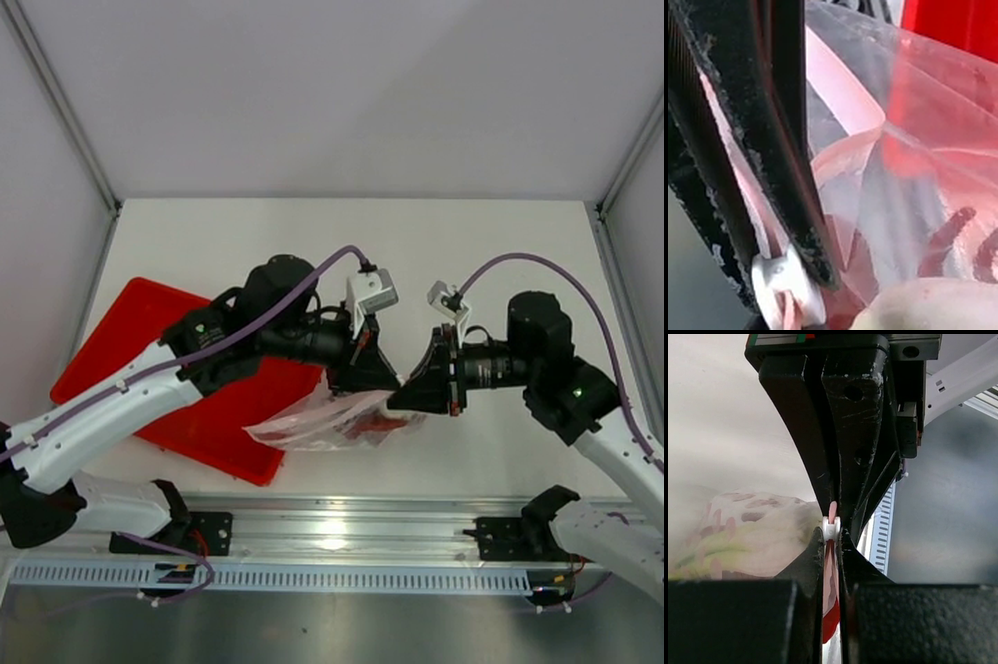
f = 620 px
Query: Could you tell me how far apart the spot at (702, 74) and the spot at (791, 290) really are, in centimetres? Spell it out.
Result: four centimetres
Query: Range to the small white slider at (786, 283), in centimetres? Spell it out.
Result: twelve centimetres
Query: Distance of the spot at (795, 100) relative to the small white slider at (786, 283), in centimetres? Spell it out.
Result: four centimetres
